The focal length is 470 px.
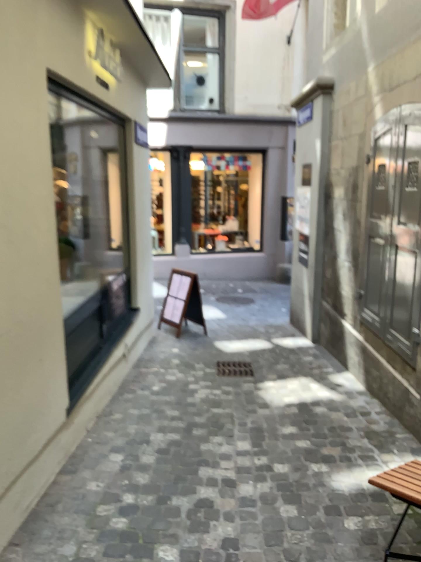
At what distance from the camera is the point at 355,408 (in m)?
3.59

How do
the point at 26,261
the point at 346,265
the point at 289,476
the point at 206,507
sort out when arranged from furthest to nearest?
the point at 346,265
the point at 289,476
the point at 206,507
the point at 26,261

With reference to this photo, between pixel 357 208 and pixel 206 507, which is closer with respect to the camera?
pixel 206 507

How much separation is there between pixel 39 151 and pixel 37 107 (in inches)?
8.1

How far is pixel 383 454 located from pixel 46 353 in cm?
204

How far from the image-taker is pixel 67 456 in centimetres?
279

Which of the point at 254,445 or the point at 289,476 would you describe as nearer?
the point at 289,476

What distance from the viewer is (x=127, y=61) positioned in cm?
418

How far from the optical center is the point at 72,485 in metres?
2.54

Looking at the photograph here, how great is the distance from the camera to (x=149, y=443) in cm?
306

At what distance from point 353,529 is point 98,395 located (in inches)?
81.3

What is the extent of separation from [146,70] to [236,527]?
3.99 metres

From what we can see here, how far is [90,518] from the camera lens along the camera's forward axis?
2.27 m

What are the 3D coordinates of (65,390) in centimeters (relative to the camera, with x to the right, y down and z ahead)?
(-85, 65, 276)

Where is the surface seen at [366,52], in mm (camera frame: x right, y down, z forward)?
(1304, -1907, 3979)

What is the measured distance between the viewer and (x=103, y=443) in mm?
3025

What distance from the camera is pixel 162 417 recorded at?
3479 mm

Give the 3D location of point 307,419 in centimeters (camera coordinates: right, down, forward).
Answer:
(70, 102, 344)

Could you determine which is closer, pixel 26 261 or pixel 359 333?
pixel 26 261

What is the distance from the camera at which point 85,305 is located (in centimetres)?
368

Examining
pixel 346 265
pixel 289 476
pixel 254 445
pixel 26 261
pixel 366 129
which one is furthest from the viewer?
pixel 346 265

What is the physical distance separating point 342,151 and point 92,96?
8.35ft

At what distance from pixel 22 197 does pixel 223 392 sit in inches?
98.4
